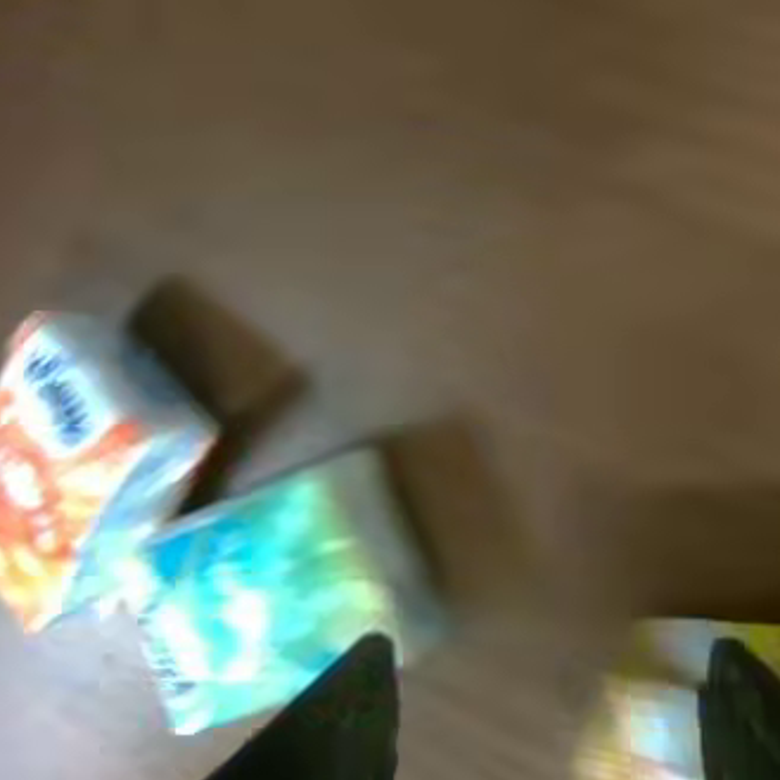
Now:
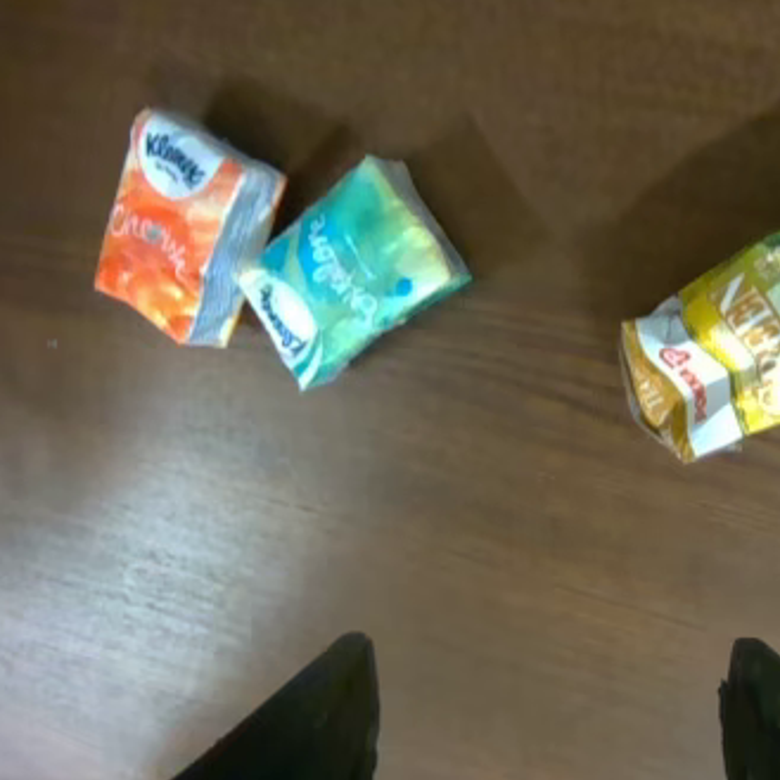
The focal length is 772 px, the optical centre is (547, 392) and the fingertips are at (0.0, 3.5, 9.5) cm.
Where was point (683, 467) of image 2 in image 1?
out of view
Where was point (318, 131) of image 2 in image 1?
[273, 372]
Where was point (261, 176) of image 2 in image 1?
[176, 437]
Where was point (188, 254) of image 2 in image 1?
[56, 526]
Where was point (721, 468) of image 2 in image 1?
out of view
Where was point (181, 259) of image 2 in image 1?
[47, 529]
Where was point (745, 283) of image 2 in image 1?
out of view
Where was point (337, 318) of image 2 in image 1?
[239, 672]
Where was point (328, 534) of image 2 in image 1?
out of view
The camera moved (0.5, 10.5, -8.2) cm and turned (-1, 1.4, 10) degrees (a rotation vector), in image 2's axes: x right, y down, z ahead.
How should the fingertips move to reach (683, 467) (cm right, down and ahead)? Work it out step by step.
Same point in image 1: out of view, so can't triangulate
Depth by eye ≈ 28.5 cm
Right of the camera = (x − centre x) × depth ÷ focal length = (683 − 547) × 28.5 ÷ 772 = 5.0 cm
Down from the camera = (y − centre y) × depth ÷ focal length = (467 − 392) × 28.5 ÷ 772 = 2.8 cm
Offset = (right, down, depth) − fingertips = (5.0, 2.8, 28.5) − (0.0, 3.5, 9.5) = (5.0, -0.7, 19.0) cm
Between the fingers? no
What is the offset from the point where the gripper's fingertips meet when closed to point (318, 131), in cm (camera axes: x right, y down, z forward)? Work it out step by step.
Same point in image 1: (273, 372)
Lens distortion: small
Without the rotation = (273, 372) rotated by (1, -1.4, -10) degrees = (251, 408)
Disparity in y = 408 − 131 = 277 px
Pixels from centre = 408 − 392 = 16 px
Depth = (focal length × move down − pixels from centre × move ahead) ÷ disparity = (772 × 10.5 − 16 × (-8.2)) ÷ 277 = (8106 − (-131.2)) ÷ 277 = 8237.2 ÷ 277 = 29.7 cm
Right of the camera = (x − centre x) × depth ÷ focal length = (318 − 547) × 29.7 ÷ 772 = -8.8 cm
Down from the camera = (y − centre y) × depth ÷ focal length = (131 − 392) × 29.7 ÷ 772 = -10.0 cm
Offset = (right, down, depth) − fingertips = (-8.8, -10.0, 29.7) − (0.0, 3.5, 9.5) = (-8.8, -13.5, 20.2) cm
Between the fingers? no
